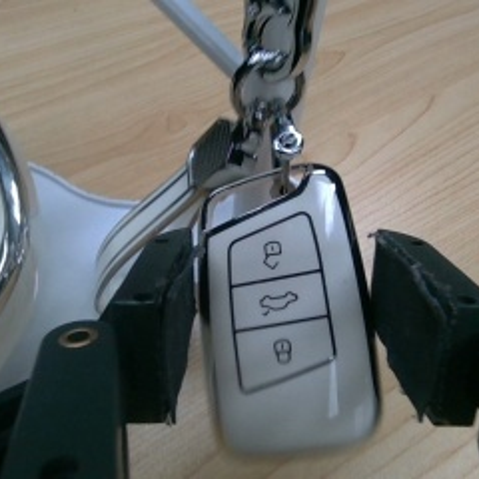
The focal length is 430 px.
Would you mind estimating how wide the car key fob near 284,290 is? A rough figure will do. 4 centimetres
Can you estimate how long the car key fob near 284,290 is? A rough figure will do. 6 centimetres
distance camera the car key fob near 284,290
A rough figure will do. 9 centimetres
